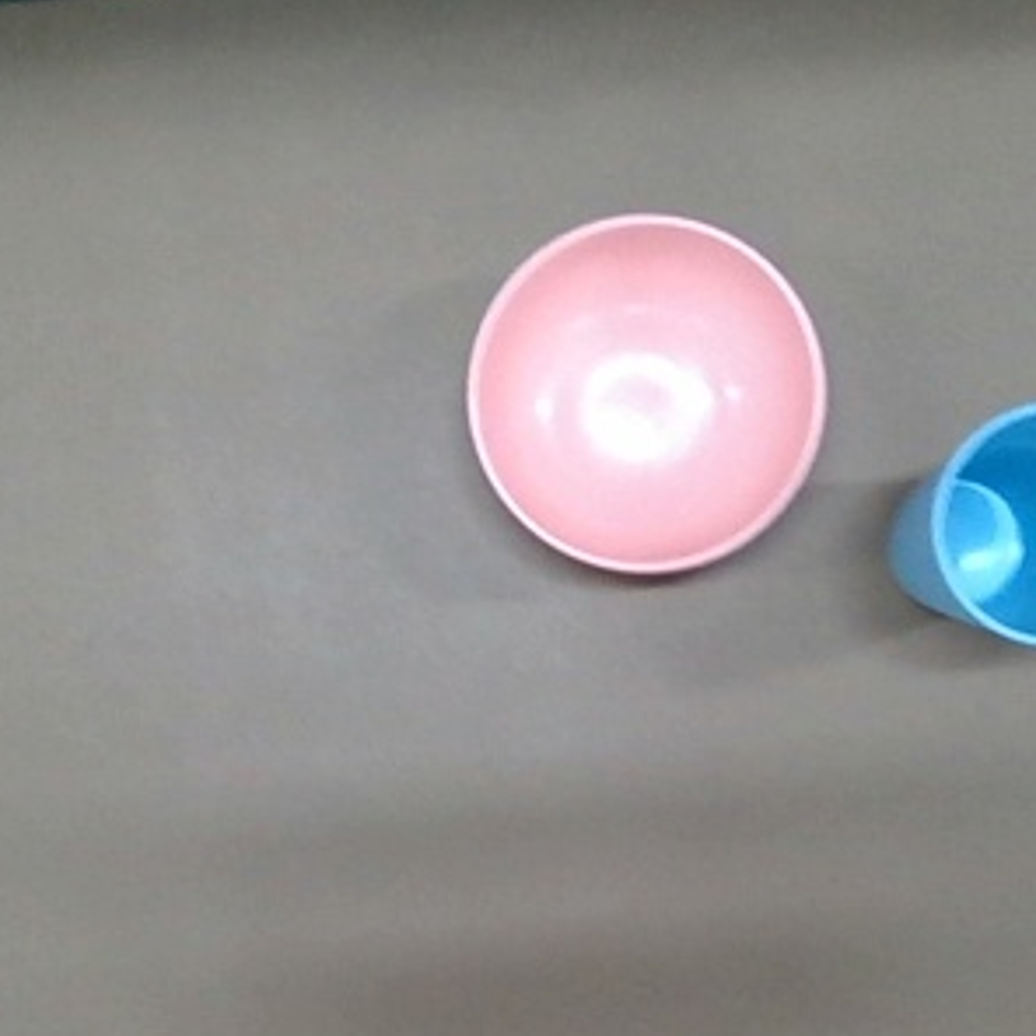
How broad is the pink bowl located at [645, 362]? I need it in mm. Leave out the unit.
137
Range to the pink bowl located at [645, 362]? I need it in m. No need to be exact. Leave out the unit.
0.55
